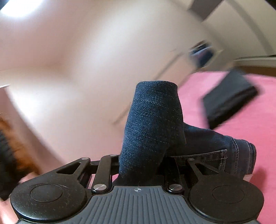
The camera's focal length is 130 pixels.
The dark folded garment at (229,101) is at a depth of 0.484 m.
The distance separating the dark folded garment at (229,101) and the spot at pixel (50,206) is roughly 0.667 m.
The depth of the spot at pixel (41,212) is 0.034 m.
